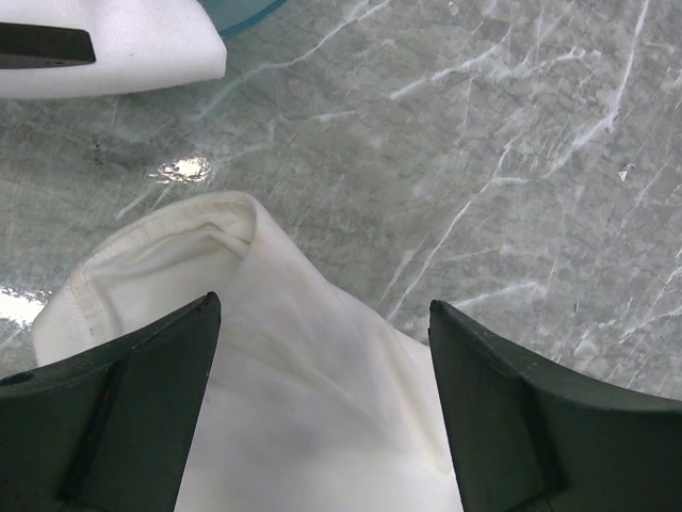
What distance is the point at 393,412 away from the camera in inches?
9.53

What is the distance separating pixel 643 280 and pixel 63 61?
38.2 cm

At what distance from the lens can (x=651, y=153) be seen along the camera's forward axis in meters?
0.311

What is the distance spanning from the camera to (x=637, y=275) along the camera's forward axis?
31.9cm

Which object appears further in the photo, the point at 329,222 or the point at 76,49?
the point at 329,222

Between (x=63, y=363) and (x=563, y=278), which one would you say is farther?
(x=563, y=278)

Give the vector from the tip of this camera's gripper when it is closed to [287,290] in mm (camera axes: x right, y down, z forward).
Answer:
(-17, -4, 33)

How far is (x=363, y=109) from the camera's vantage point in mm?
220

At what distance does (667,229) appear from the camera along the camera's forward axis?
0.327 m

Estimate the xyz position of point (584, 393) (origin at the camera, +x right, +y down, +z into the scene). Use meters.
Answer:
(0.042, 0.023, 0.070)

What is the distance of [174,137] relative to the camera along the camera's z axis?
18.7cm

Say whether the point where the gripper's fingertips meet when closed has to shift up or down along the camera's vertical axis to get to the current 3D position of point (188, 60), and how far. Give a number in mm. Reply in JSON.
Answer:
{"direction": "up", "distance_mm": 64}

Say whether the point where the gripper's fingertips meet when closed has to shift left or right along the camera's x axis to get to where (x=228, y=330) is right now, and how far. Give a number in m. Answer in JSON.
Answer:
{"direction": "left", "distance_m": 0.043}

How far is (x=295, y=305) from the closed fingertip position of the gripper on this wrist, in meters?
0.038

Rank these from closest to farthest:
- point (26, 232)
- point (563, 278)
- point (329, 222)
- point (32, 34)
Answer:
point (32, 34), point (26, 232), point (329, 222), point (563, 278)

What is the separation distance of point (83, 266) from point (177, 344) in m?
0.096

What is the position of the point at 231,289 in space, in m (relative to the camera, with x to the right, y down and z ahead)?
(-0.046, 0.013, 0.177)

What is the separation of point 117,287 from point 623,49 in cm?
35.4

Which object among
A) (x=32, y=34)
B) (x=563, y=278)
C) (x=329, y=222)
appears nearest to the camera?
(x=32, y=34)

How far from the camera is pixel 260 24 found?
0.644ft

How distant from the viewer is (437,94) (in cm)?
23.6

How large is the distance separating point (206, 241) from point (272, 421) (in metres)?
0.100

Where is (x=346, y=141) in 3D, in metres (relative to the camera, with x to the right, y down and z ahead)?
(0.004, -0.061, 0.218)

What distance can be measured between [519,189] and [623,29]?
14.4cm

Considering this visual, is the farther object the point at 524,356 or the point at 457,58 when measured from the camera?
the point at 457,58

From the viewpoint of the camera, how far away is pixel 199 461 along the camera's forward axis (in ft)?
0.672

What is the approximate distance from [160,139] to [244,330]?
9.3 cm
